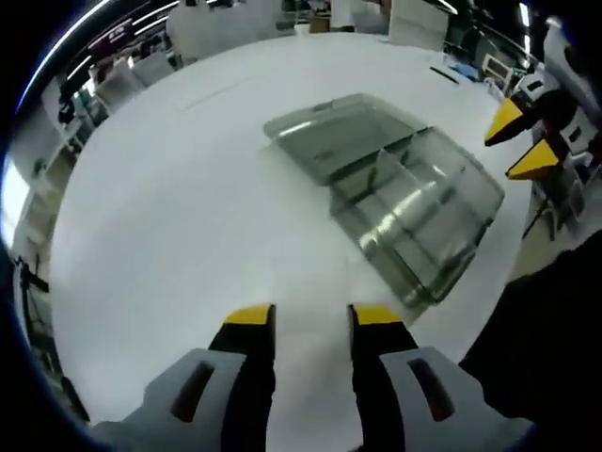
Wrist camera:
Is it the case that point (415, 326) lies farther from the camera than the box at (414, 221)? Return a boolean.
false
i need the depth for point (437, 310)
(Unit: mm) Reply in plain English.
From where the picture was taken, point (437, 310) is about 135 millimeters away.
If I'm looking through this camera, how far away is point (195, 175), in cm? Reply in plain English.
In this image, the depth of point (195, 175) is roughly 21.7 centimeters.
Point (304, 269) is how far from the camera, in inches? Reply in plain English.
The distance between the lens and point (304, 269) is 6.3 inches.
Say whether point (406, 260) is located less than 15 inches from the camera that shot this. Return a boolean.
true
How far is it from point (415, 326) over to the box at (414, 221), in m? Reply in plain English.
The Euclidean distance from point (415, 326) to the box at (414, 221) measures 0.098 meters.
